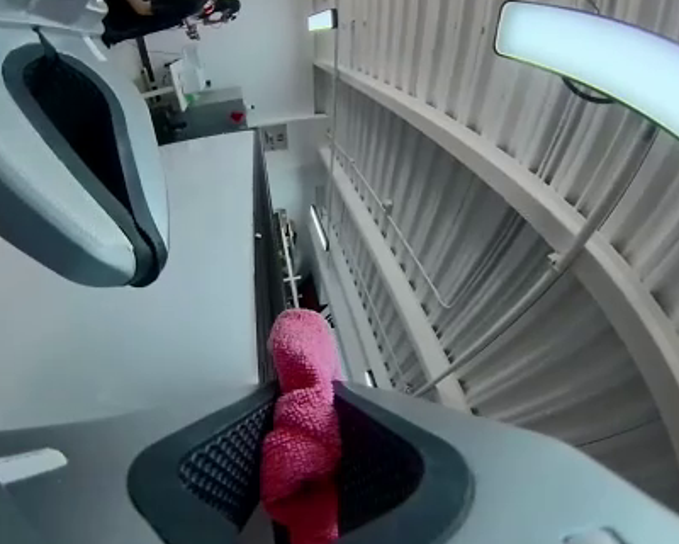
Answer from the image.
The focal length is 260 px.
[request] what is distance between pixel (387, 99) and pixel (365, 318)
Report lengths in metres. Format: JSON
[reply] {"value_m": 2.69}
[request] Could you estimate how far pixel (365, 318) is from the camera? Report lengths in metres. Format: JSON
[reply] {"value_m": 3.57}
[request] Does pixel (416, 194) fall at a range of less than 4 m from the camera? Format: JSON
[reply] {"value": true}
[request] camera to pixel (387, 99) longer than camera to pixel (185, 41)? Format: JSON
[reply] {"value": false}
[request] Who's closer to the camera, pixel (416, 46) or pixel (411, 313)? Format: JSON
[reply] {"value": "pixel (416, 46)"}
[request] For this image, determine the depth of pixel (484, 400). Report lengths in metres. Format: JSON
[reply] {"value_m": 1.54}
